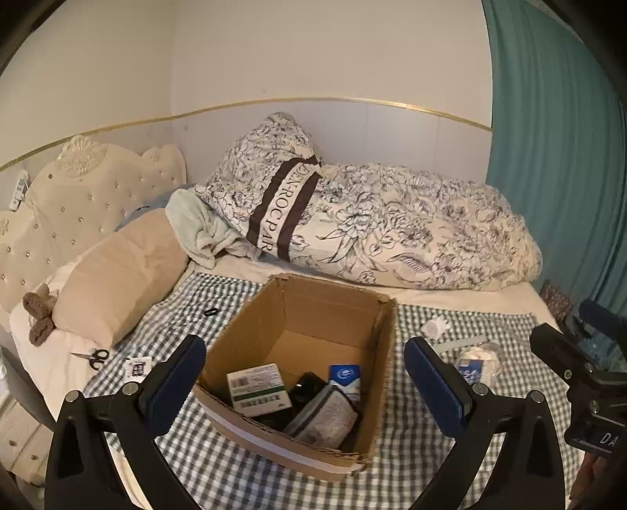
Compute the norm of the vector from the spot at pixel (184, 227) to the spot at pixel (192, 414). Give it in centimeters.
About 57.0 centimeters
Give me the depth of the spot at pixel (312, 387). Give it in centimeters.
About 36.2 centimeters
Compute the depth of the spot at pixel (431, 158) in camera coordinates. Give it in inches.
About 42.4 inches
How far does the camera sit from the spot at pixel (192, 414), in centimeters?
About 33.3 centimeters
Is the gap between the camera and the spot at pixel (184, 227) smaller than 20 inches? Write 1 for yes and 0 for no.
0
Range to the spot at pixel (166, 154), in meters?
About 1.324 meters
